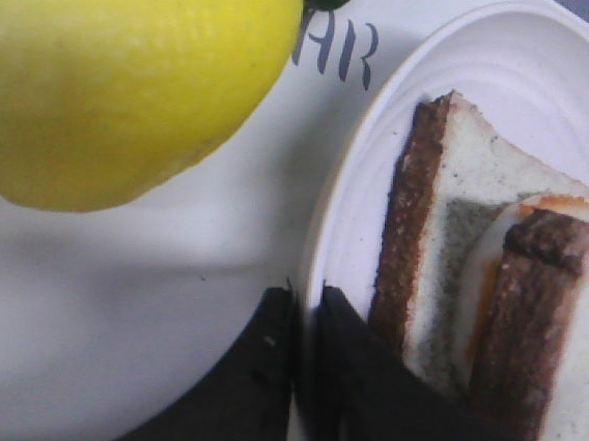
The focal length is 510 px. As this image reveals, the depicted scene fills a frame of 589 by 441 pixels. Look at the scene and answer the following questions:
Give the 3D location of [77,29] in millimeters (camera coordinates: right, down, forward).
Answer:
(-34, -30, 80)

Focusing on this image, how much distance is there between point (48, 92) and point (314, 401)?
0.243ft

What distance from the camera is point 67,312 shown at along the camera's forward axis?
0.124m

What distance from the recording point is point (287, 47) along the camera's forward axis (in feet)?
0.371

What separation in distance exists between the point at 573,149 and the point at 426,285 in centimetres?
10.8

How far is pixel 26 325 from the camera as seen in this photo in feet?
0.390

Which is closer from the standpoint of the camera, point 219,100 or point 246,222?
point 219,100

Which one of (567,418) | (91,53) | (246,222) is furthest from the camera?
(246,222)

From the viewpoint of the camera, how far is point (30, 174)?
94 mm

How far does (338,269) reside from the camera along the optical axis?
14.0 cm

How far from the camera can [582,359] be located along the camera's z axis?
0.128 meters

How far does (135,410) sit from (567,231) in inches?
4.45

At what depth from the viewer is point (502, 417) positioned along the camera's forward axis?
0.128 metres

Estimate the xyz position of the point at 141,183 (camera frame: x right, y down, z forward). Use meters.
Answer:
(-0.032, -0.008, 0.106)

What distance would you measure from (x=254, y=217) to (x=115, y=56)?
8.3cm

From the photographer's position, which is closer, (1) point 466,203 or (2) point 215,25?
(2) point 215,25

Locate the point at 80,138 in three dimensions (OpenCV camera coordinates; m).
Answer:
(-0.037, -0.014, 0.089)

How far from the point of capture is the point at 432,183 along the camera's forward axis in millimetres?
141

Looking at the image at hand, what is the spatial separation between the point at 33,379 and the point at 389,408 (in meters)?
0.087

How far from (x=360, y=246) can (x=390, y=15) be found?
125mm

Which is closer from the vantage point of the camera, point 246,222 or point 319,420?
point 319,420

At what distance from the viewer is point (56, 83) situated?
0.083 m

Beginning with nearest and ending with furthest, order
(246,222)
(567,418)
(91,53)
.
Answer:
1. (91,53)
2. (567,418)
3. (246,222)
